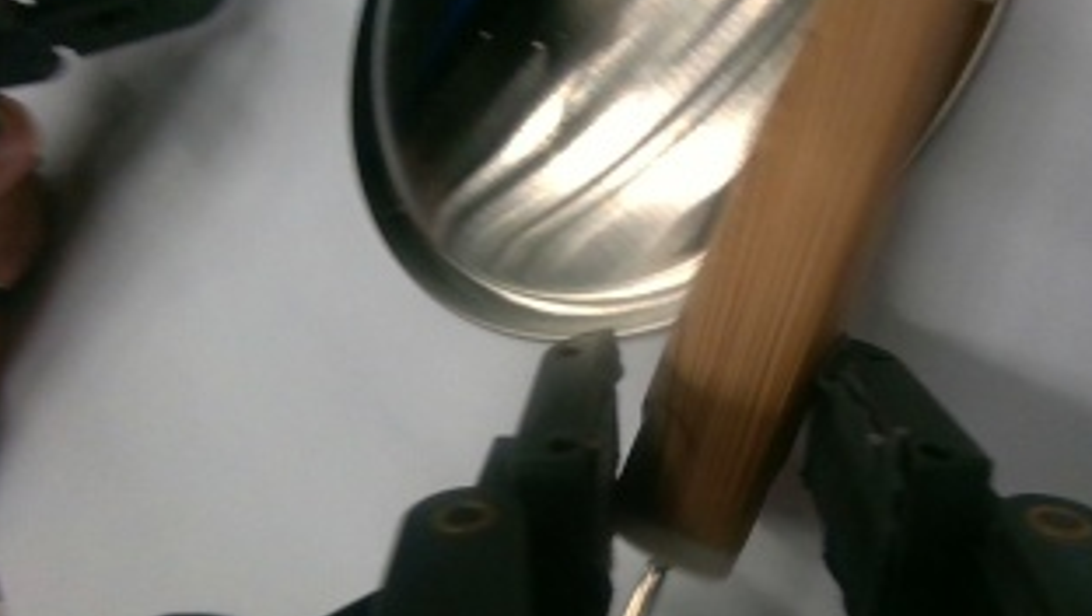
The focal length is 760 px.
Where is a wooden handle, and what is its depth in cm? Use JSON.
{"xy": [792, 239], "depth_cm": 8.6}
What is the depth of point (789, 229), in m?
0.086
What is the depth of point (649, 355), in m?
0.123
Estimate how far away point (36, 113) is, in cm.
27.5
